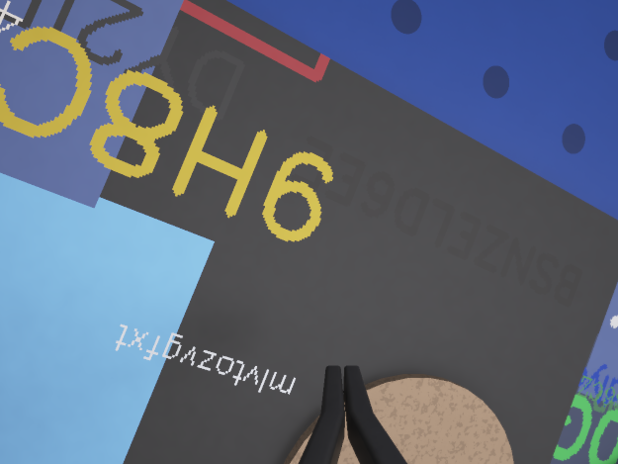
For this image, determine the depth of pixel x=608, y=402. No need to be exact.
9 inches
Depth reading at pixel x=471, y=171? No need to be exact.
7 inches
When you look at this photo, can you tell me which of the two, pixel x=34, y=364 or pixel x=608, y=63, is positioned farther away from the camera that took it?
pixel x=608, y=63
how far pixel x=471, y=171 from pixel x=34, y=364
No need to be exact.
6 inches
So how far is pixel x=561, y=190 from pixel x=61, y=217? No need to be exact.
7 inches
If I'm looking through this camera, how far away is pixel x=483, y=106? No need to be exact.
7 inches
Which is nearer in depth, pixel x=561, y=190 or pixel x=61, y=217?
pixel x=61, y=217
